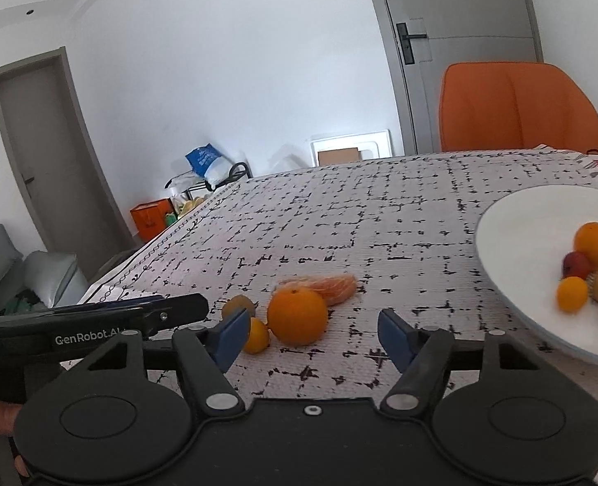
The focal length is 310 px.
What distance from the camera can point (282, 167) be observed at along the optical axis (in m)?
1.687

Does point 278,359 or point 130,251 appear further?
point 130,251

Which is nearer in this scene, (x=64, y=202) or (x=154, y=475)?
(x=154, y=475)

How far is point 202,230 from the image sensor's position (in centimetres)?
43.4

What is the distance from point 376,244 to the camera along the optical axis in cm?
27.7

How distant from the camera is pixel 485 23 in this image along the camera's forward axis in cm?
103.4

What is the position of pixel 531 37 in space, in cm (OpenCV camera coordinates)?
(118.6, -106.7, 95.9)

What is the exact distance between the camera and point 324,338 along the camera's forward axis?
0.202 metres

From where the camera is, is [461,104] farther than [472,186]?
Yes

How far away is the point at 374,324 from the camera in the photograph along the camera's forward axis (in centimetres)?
19.8

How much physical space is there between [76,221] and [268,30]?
2.063 meters

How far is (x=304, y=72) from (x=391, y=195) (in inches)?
58.39

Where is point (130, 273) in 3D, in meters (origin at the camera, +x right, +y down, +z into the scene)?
(-0.228, 0.042, 0.370)

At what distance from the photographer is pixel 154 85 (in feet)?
6.037

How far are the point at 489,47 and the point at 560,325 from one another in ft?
5.359

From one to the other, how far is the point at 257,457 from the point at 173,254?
0.370 m

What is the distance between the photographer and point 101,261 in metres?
2.292

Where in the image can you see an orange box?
[152, 219]
